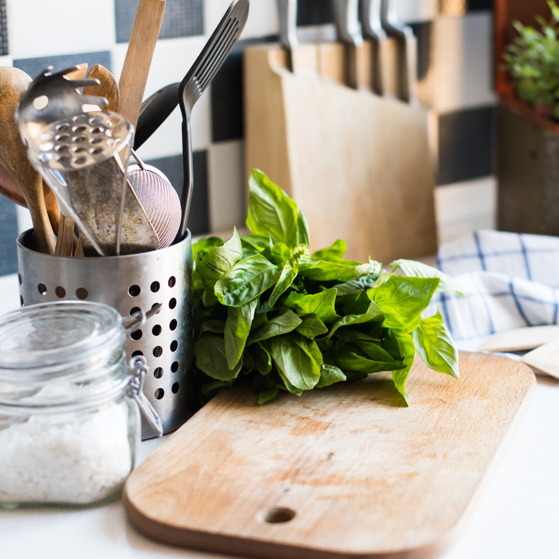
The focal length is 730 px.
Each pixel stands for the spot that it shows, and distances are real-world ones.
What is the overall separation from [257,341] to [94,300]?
0.14 metres

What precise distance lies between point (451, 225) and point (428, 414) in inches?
34.6

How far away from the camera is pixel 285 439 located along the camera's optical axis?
0.58 meters

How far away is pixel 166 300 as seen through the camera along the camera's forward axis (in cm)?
58

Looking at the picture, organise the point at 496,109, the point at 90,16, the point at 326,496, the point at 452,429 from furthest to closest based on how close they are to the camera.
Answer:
the point at 496,109 > the point at 90,16 > the point at 452,429 > the point at 326,496

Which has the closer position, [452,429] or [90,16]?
[452,429]

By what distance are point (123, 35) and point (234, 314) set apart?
0.55 metres

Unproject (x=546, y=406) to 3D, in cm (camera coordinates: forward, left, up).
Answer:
(67, -24, -12)

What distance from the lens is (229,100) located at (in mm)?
1123

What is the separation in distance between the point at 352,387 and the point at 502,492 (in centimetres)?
18

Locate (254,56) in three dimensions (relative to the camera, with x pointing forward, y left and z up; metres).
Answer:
(1.07, 0.04, 0.33)

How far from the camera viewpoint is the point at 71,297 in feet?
1.85

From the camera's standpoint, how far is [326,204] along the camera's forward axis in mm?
1107

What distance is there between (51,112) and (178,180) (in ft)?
2.00

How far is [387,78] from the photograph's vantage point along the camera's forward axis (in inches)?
46.5

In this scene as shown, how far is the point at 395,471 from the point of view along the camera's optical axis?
53 centimetres

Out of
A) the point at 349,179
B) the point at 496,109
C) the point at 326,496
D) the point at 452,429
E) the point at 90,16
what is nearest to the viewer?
the point at 326,496

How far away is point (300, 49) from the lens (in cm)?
109

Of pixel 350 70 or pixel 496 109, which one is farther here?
pixel 496 109

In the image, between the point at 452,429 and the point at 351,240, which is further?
the point at 351,240

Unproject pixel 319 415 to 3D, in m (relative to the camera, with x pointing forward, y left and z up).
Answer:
(0.62, -0.03, -0.11)

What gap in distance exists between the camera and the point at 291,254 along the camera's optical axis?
2.11 ft

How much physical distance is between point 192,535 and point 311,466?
0.11 m
